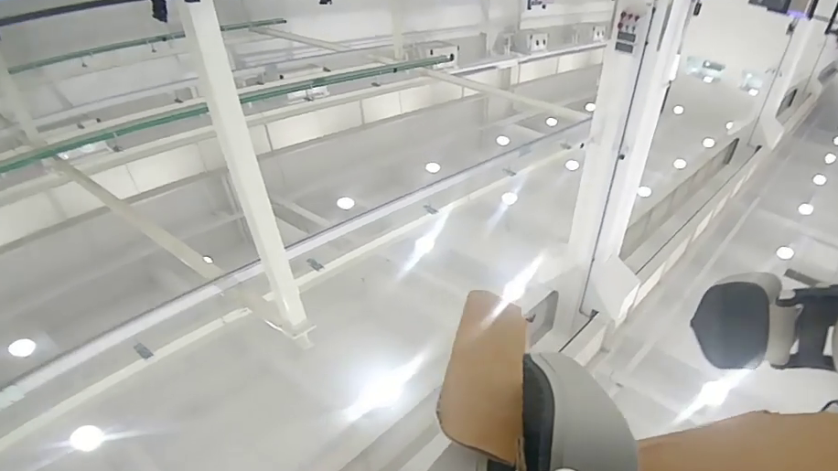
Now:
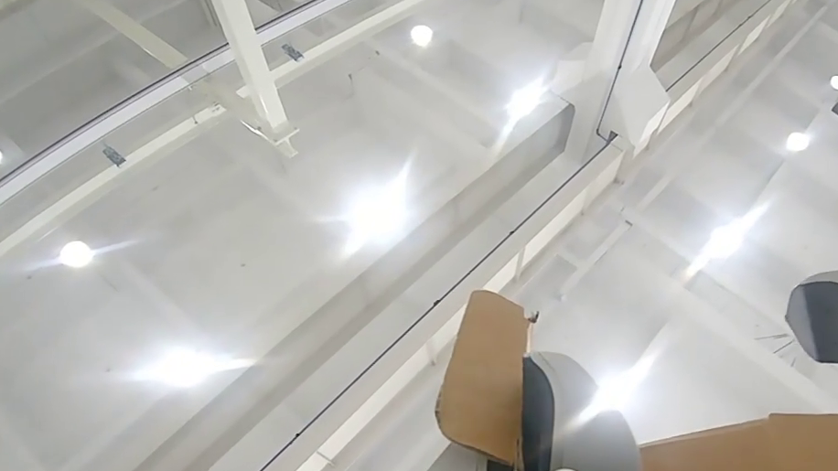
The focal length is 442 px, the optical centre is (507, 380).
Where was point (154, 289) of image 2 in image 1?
[163, 469]
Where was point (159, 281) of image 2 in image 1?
[169, 461]
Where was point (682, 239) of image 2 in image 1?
[671, 395]
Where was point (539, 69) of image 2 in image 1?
[524, 265]
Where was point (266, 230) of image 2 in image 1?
[279, 411]
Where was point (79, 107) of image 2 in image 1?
[119, 307]
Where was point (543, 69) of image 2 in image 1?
[528, 265]
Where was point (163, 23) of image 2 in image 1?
[204, 242]
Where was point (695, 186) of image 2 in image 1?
[675, 349]
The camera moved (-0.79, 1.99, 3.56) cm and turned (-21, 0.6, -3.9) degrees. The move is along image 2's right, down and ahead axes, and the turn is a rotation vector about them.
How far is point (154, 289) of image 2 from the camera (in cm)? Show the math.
Same point in image 1: (163, 469)
Lens distortion: too large to triangulate
Depth ~ 371.2 cm
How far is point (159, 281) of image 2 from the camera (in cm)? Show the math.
Same point in image 1: (169, 461)
Lens distortion: too large to triangulate
Depth ~ 372.7 cm
